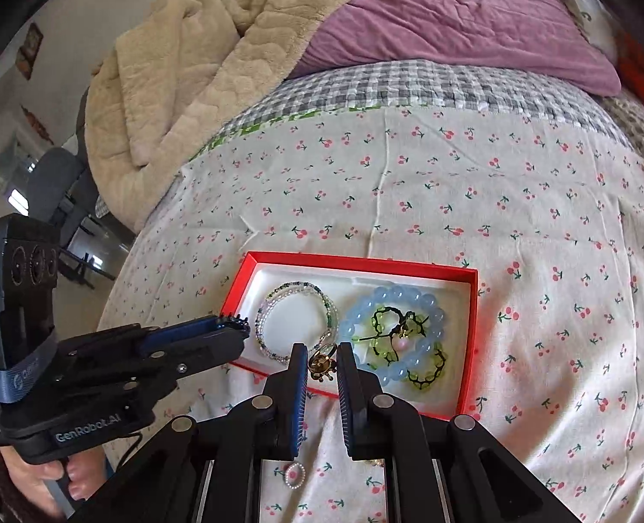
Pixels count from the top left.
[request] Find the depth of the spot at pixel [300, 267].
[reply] Roughly 207 mm
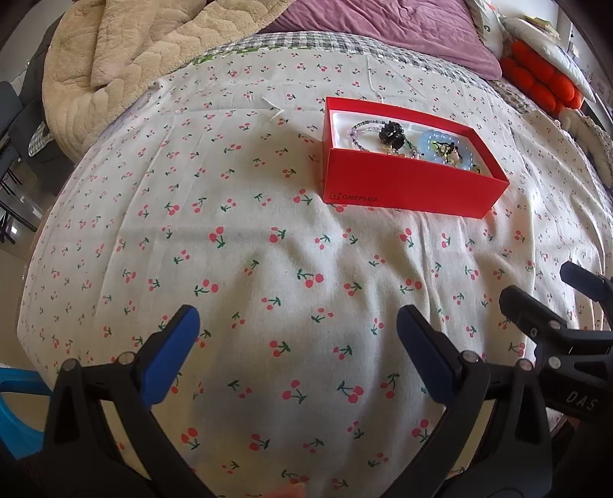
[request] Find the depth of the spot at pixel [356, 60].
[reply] Roughly 317 mm
